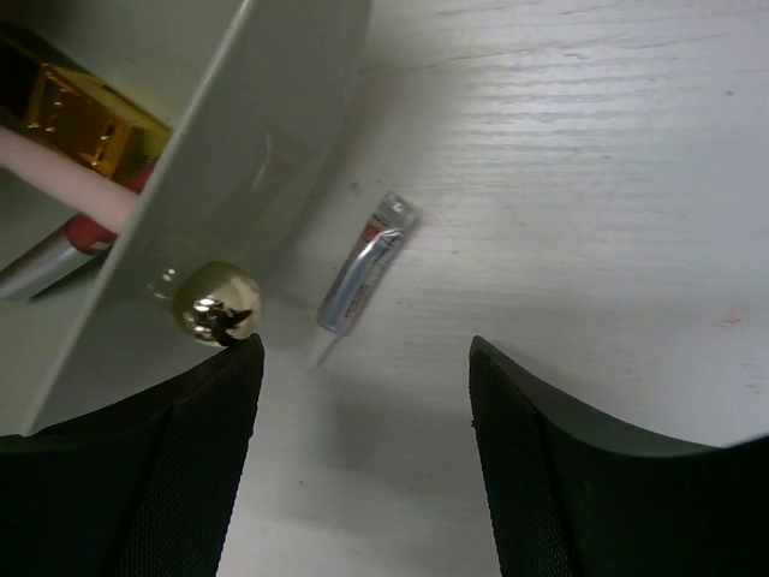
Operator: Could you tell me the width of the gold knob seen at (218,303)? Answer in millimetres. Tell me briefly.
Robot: The gold knob seen at (218,303) measures 20mm across.
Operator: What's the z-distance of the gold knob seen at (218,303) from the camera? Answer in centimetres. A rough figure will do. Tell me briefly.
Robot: Looking through the camera, the gold knob seen at (218,303) is about 12cm away.
